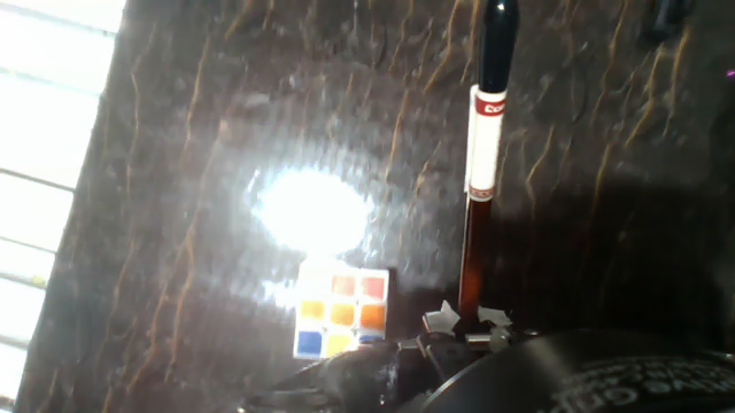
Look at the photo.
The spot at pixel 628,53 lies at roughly 37.1 cm from the camera.
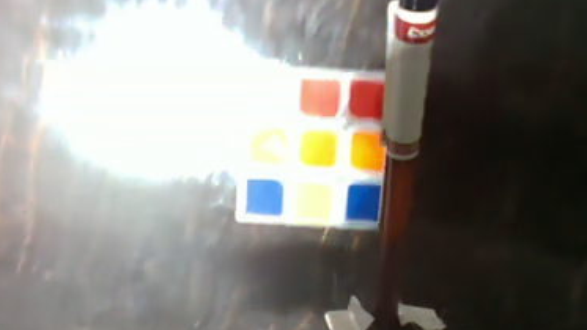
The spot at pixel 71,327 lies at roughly 31.6 cm from the camera.
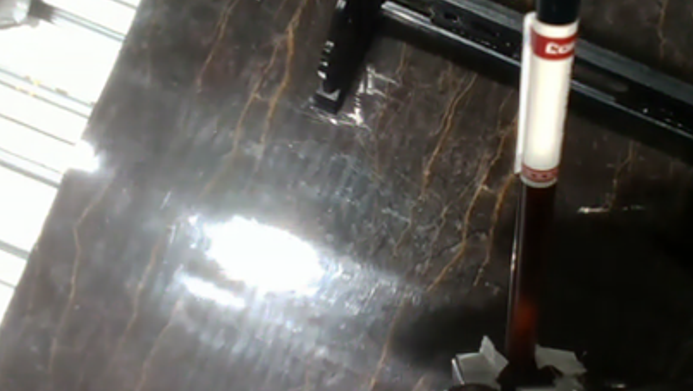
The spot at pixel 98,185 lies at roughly 46.6 cm from the camera.
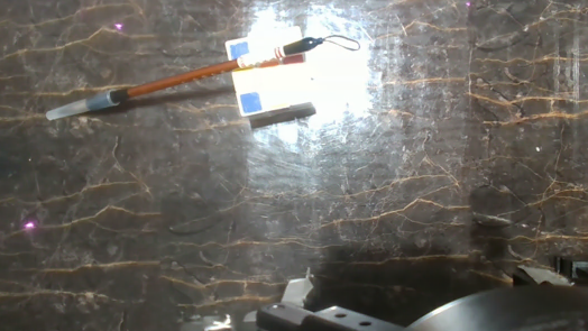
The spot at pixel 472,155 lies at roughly 41.5 cm from the camera.
